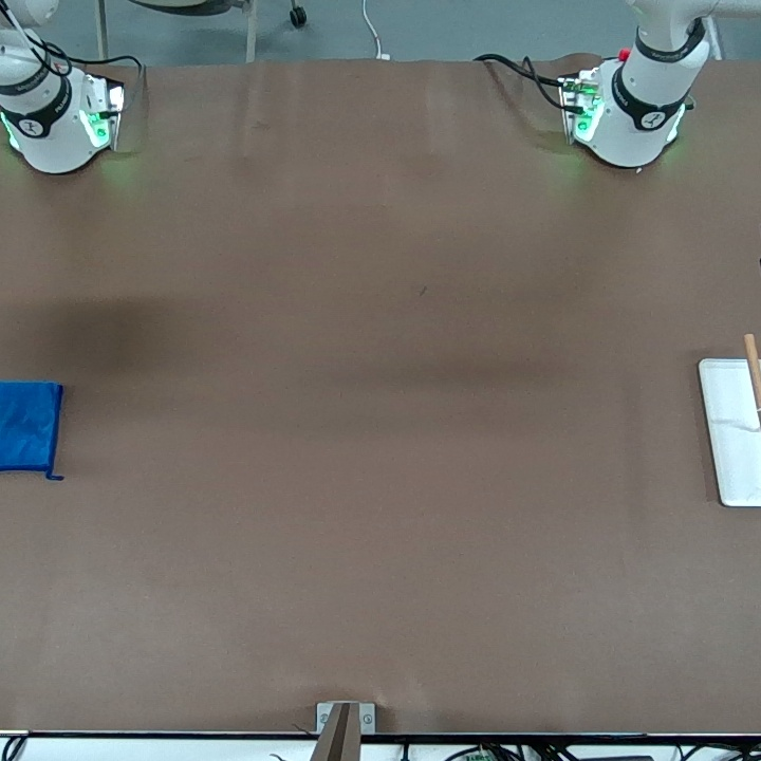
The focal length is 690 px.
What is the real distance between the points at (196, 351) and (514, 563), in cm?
61.7
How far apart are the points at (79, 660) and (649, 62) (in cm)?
125.9
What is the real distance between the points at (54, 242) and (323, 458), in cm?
64.2
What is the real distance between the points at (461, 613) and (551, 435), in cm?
31.5
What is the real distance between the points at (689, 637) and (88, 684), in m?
0.869
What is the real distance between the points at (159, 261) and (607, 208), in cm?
81.8
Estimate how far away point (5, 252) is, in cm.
125.2
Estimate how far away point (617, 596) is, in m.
1.015
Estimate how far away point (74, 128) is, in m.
1.240
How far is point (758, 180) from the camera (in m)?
1.274
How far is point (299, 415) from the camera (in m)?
1.129
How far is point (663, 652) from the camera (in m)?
0.988
